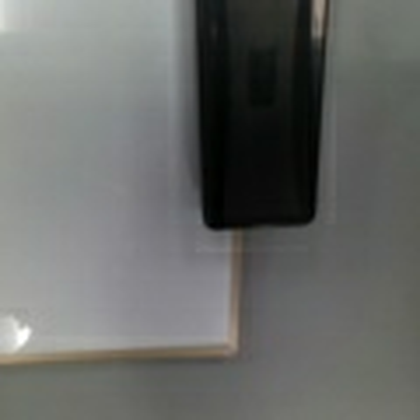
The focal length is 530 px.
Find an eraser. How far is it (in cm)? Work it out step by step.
Pixel: (257, 113)
Endpoints: (201, 113), (320, 113)
Size in pixels = 320 - 201 = 119 px
Real size ≈ 4.7 cm
Distance = focal length × real size / size in pixels = 530 × 4.7 / 119 = 20.9 cm
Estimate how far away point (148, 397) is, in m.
0.29
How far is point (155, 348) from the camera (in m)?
0.28
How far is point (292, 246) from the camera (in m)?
0.27
